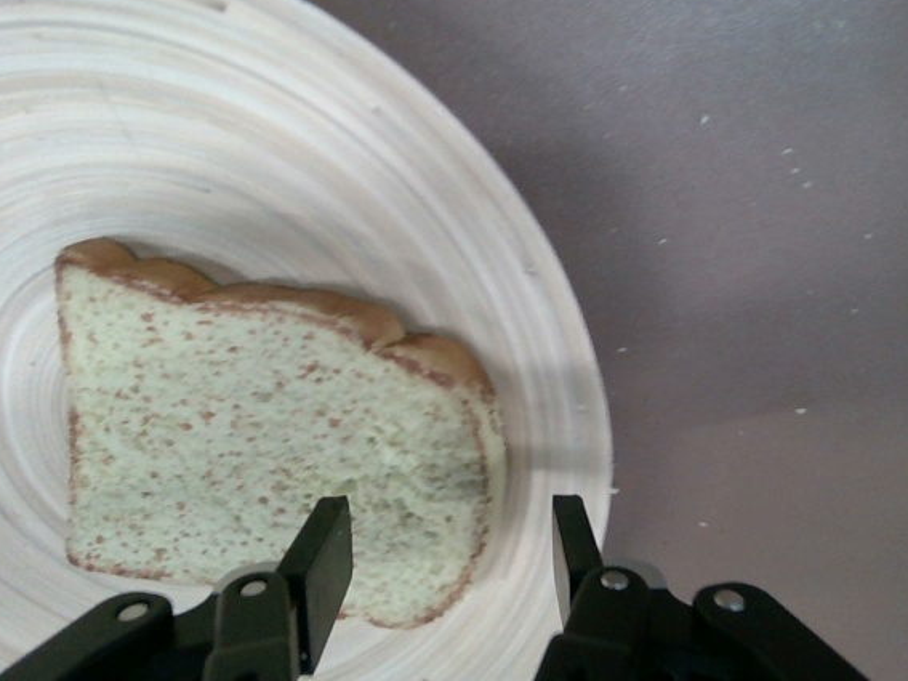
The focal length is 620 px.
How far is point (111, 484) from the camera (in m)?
0.193
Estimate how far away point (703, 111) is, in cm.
18.9
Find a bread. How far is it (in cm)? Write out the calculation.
Location: (265, 411)
Edge pixels: (69, 399), (503, 483)
Size in the image = sqrt((503 - 69)^2 + (483 - 399)^2) = 442 px
True size: about 13.3 cm
Depth = focal length * true size / size in the image = 620 * 13.3 / 442 = 18.7 cm
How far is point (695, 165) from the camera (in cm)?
19.4
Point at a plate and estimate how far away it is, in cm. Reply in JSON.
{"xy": [215, 120], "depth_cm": 17.2}
